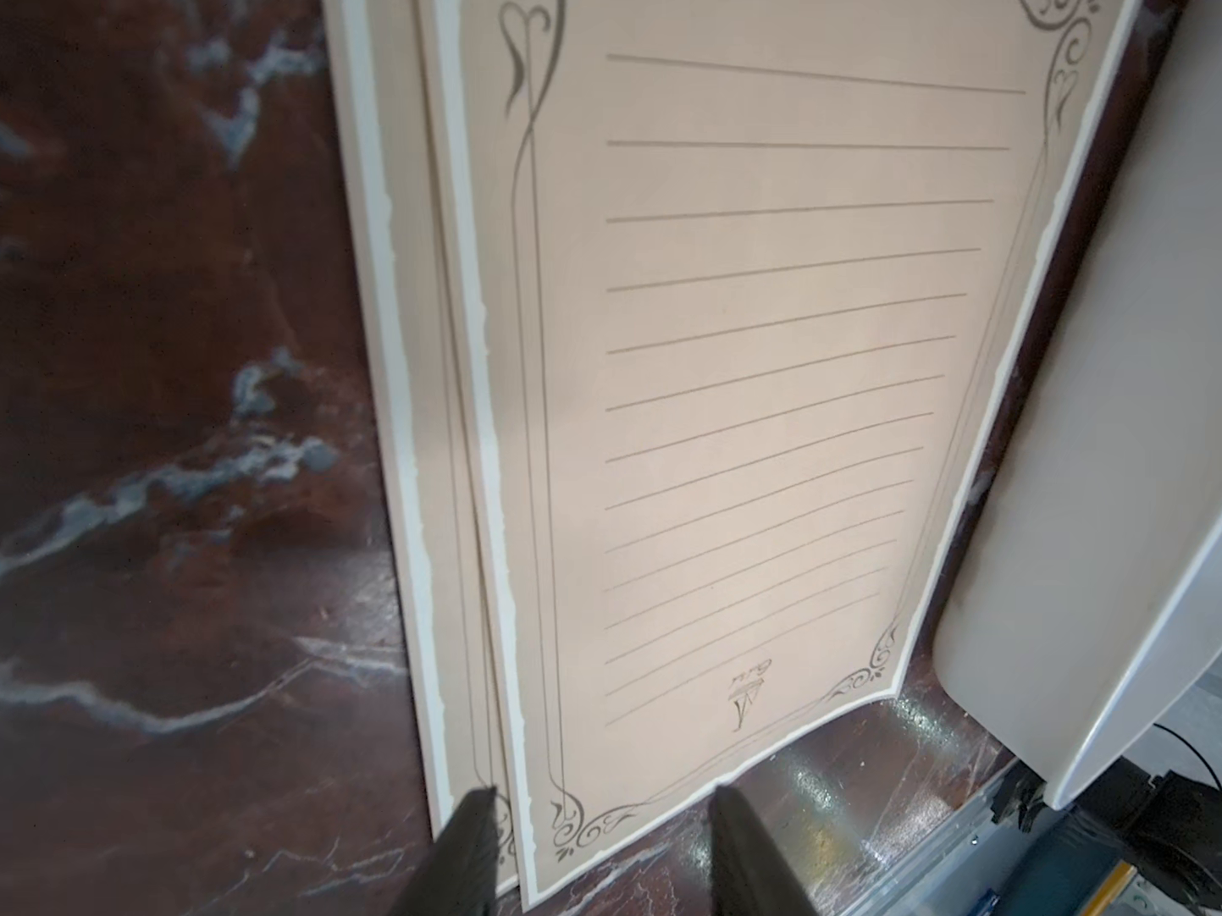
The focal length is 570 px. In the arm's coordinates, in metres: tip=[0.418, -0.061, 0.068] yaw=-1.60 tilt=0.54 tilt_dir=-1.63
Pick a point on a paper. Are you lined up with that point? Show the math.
Paper: pixel (758, 189)
Spot straight below the gripper: (491, 629)
Offset right in the image: about 0.068 m
Offset up in the image: about 0.086 m
Image right, in the arm's axes = (cos(yaw), sin(yaw)) = (cos(-1.60), sin(-1.60)) = (-0.029, -1.000)
Image up, in the arm's axes = (-sin(yaw), cos(yaw)) = (1.000, -0.029)
Move = offset right * image right + offset up * image up = 0.068 * (-0.029, -1.000) + 0.086 * (1.000, -0.029) = (0.084, -0.070) m
New position = tip + move = (0.418, -0.061) + (0.084, -0.070) = (0.502, -0.131) m
Distance to move = sqrt(0.084^2 + (-0.070)^2) = 0.109 m
Lined up (within 0.02 m)? 0.109 >= 0.02, so no
